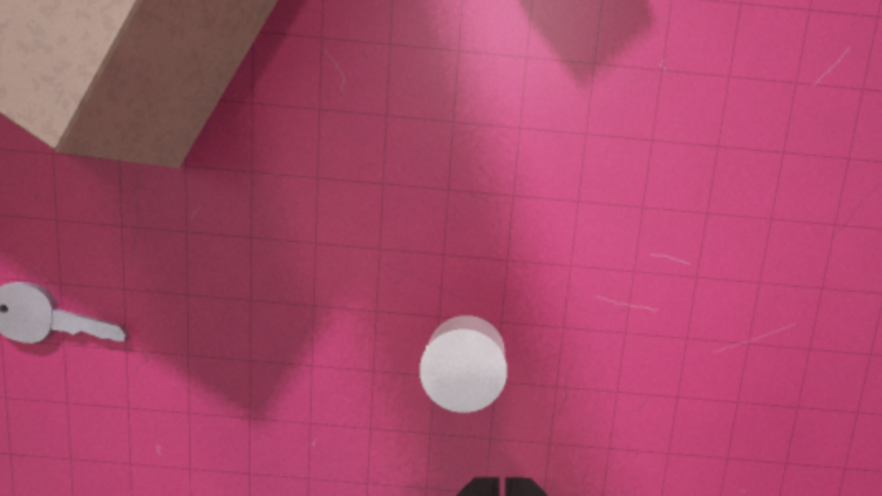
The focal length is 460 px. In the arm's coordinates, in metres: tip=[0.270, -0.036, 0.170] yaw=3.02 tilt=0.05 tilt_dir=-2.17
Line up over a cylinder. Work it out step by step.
Cylinder: at (465, 364)
Going straight down, the gripper lands at: (498, 382)
Gap right in the picture ≈ -0.013 m
Gap up in the picture ≈ 0.017 m
Picture right, in the arm's axes = (cos(yaw), sin(yaw)) = (cos(3.02), sin(3.02)) = (-0.993, 0.121)
Picture up, in the arm's axes = (-sin(yaw), cos(yaw)) = (-0.121, -0.993)
Move = gap right × picture right + gap up × picture up = -0.013 × (-0.993, 0.121) + 0.017 × (-0.121, -0.993) = (0.011, -0.018) m
New position = tip + move = (0.270, -0.036) + (0.011, -0.018) = (0.281, -0.054) m
Length of the move = √(0.011² + (-0.018)²) = 0.021 m
Lined up to begin with (within 0.02 m)? 0.021 ≥ 0.02, so no
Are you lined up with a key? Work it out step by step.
Key: at (43, 316)
Going straight down, the gripper lands at: (498, 382)
Gap right in the picture ≈ -0.192 m
Gap up in the picture ≈ 0.032 m
Picture right, in the arm's axes = (cos(yaw), sin(yaw)) = (cos(3.02), sin(3.02)) = (-0.993, 0.121)
Picture up, in the arm's axes = (-sin(yaw), cos(yaw)) = (-0.121, -0.993)
Move = gap right × picture right + gap up × picture up = -0.192 × (-0.993, 0.121) + 0.032 × (-0.121, -0.993) = (0.187, -0.055) m
New position = tip + move = (0.270, -0.036) + (0.187, -0.055) = (0.457, -0.091) m
Length of the move = √(0.187² + (-0.055)²) = 0.195 m
Lined up (within 0.02 m)? 0.195 ≥ 0.02, so no
